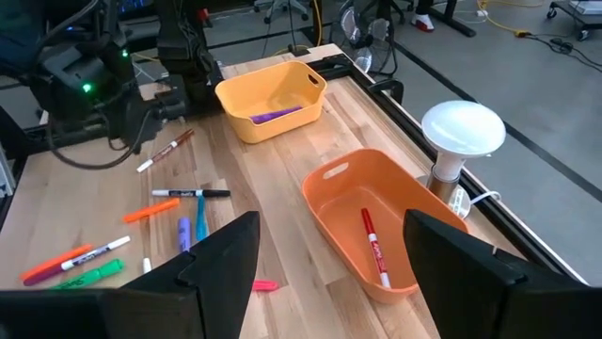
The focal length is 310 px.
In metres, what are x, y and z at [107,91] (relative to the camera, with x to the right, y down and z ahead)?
(-0.258, -0.101, 0.391)

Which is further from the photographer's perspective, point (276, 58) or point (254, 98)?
point (276, 58)

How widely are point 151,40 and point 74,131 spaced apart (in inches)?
15.67

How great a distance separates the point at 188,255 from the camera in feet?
0.236

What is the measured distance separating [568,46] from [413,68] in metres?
1.370

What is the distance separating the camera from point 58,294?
36 millimetres

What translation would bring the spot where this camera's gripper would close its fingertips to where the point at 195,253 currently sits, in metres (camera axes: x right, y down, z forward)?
(-0.037, 0.002, -0.036)

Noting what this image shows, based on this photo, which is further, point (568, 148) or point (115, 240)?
point (568, 148)

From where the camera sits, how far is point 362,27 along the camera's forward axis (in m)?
2.057

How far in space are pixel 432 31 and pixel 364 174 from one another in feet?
9.604

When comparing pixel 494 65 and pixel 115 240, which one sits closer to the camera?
pixel 115 240

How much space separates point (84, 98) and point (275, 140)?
1.076 feet

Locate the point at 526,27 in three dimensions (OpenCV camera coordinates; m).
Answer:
(2.049, -1.328, 2.830)

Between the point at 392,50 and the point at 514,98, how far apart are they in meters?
0.915

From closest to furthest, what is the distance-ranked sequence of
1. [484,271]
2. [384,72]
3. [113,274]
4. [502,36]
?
[484,271], [113,274], [384,72], [502,36]

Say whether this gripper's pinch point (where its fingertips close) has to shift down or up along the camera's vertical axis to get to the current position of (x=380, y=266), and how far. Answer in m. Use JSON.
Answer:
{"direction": "down", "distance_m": 0.112}

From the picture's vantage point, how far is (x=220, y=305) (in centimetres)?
7.0

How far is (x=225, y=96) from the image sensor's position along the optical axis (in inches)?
24.69

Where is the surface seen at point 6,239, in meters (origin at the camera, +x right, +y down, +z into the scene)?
(-0.474, 0.110, 0.476)

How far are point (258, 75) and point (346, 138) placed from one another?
23.5cm

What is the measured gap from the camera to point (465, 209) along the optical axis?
458 millimetres

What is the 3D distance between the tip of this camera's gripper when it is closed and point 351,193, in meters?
0.404

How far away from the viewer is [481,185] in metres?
0.491

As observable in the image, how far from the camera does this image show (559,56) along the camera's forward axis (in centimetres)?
246.9

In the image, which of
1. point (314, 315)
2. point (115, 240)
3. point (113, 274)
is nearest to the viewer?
point (314, 315)

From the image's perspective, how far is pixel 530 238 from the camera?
1.394 ft

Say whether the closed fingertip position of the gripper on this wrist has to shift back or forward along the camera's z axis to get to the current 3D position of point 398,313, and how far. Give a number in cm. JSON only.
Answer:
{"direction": "forward", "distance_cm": 26.9}
